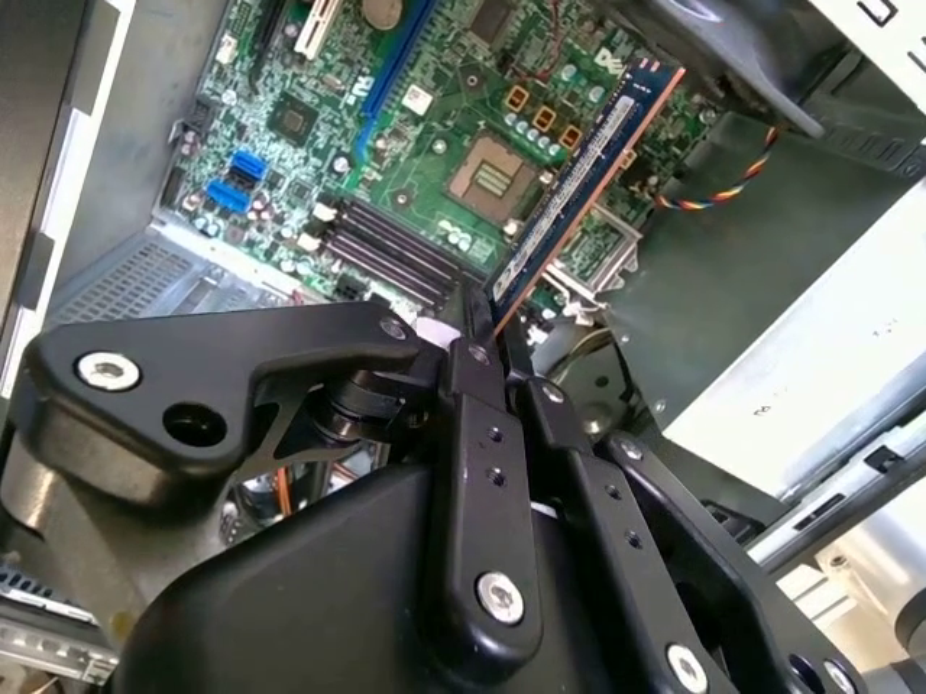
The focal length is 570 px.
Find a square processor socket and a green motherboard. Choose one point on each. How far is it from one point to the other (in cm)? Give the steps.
Square processor socket: at (489, 184), depth ≈ 32.8 cm
Green motherboard: at (499, 83), depth ≈ 30.2 cm
Offset across the image ≈ 4.7 cm
Depth offset = 32.8 - 30.2 = 2.6 cm
Total distance = √(offset across the image² + depth offset²) = √(4.7² + 2.6²) = 5.4 cm
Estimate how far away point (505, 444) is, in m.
0.093
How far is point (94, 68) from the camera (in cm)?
16.1
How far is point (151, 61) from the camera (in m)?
0.238
